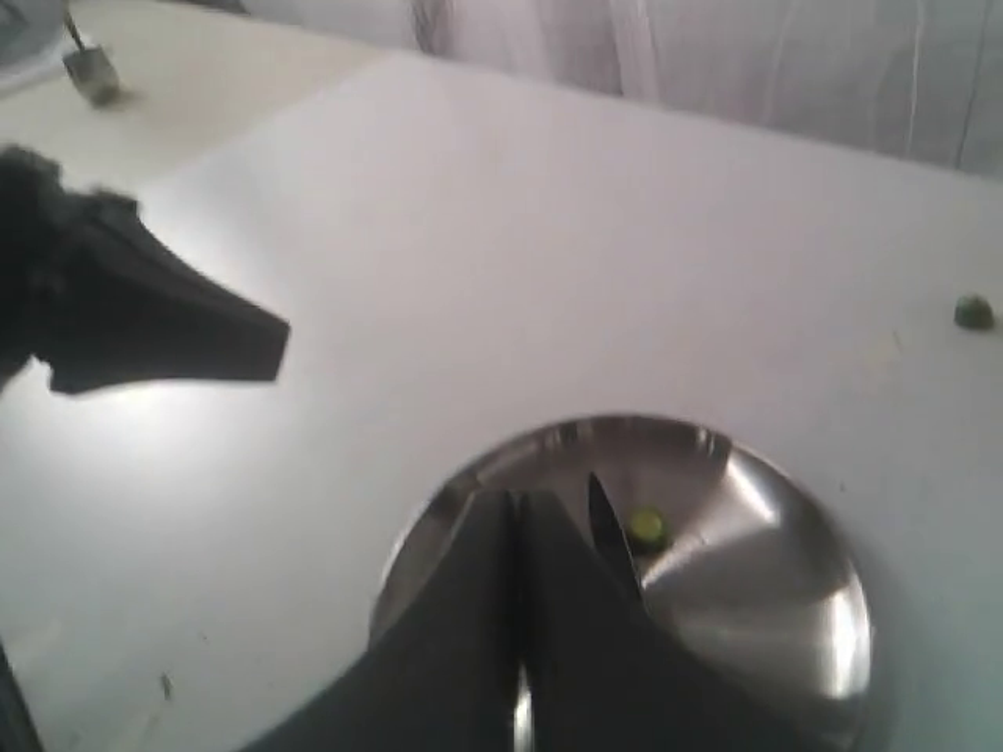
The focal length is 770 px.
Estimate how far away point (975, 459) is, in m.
0.474
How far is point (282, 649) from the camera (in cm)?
45.4
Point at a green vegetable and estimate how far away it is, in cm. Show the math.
Position in the image: (646, 525)
Endpoints: (647, 508), (647, 553)
Apparent size = 553 - 508 = 45 px
Actual size ≈ 2.8 cm
Depth = focal length · actual size / apparent size = 770 · 2.8 / 45 = 47.9 cm
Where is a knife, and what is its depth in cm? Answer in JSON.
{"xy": [607, 533], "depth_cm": 44.3}
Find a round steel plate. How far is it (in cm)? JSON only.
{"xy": [754, 583], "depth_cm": 41.7}
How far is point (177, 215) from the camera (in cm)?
95.4
